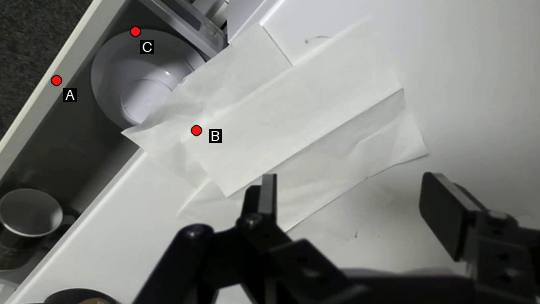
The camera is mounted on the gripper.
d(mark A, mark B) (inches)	6
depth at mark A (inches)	14
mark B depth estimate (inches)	13
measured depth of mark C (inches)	18
